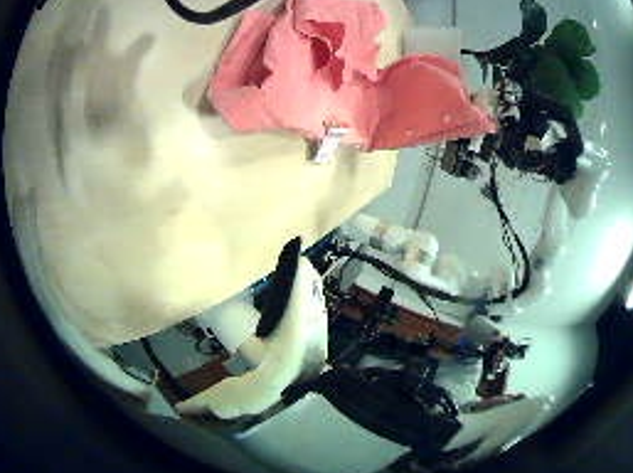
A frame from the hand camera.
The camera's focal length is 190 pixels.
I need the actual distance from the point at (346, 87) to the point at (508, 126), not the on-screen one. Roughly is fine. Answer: Somewhere around 30 centimeters.
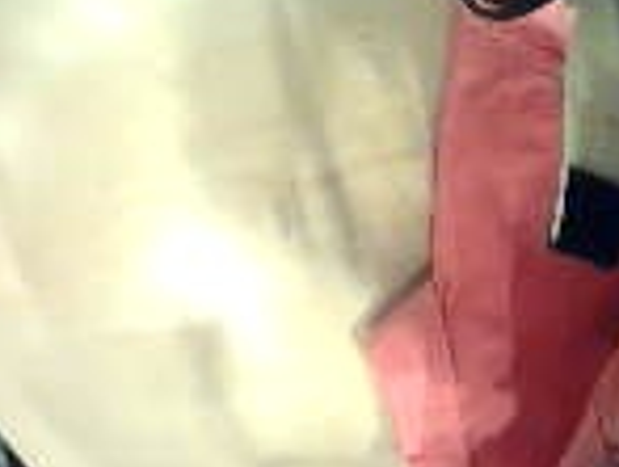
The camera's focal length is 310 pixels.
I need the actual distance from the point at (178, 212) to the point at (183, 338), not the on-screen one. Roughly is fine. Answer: Somewhere around 7 centimeters.
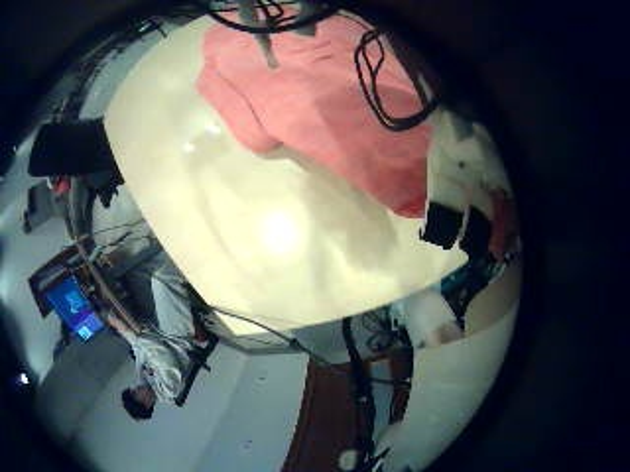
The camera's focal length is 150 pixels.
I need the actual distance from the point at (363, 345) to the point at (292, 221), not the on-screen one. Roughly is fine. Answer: Somewhere around 72 centimeters.
